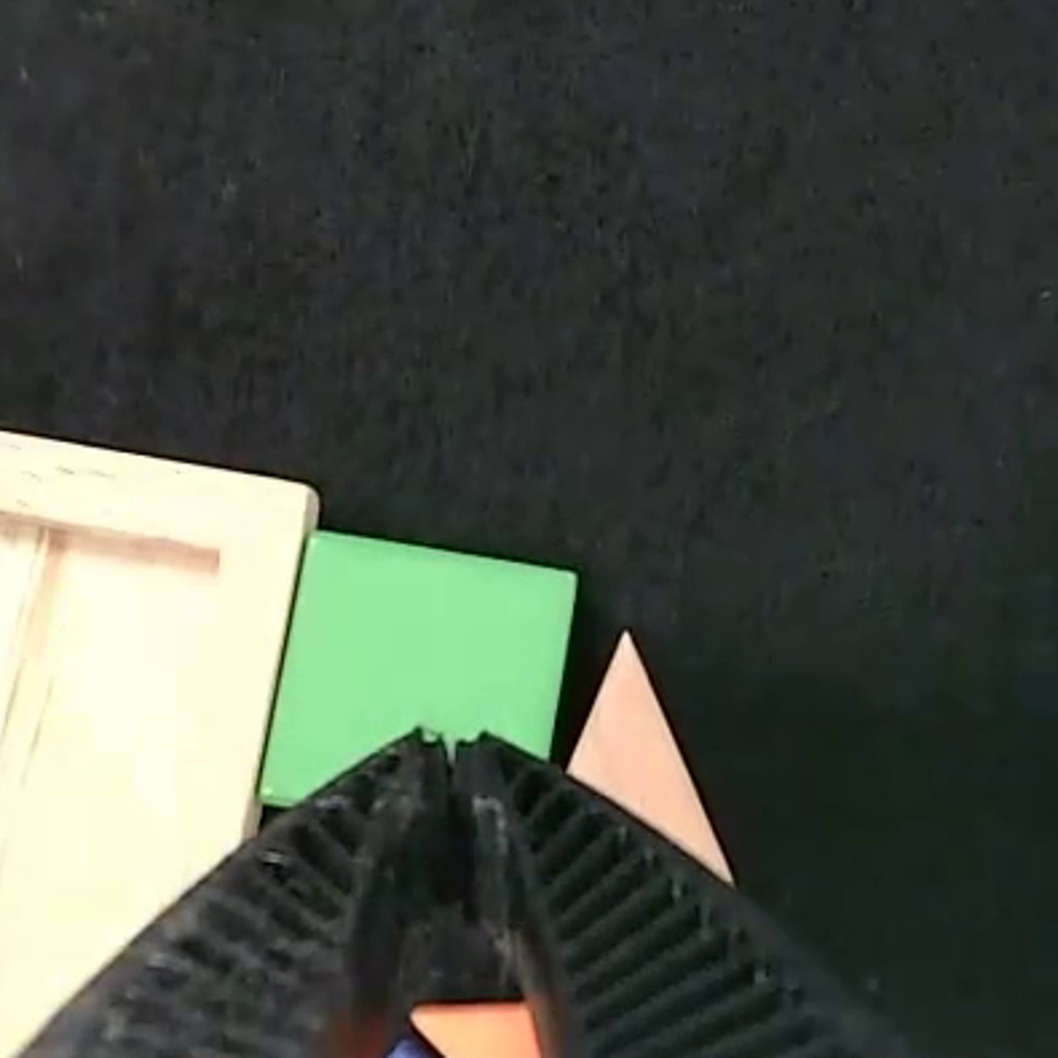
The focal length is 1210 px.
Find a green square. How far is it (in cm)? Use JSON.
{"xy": [435, 638], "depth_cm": 15.5}
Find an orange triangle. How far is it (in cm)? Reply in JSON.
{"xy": [625, 756], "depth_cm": 15.6}
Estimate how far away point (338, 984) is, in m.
0.095
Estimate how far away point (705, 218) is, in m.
0.175
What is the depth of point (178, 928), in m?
0.099
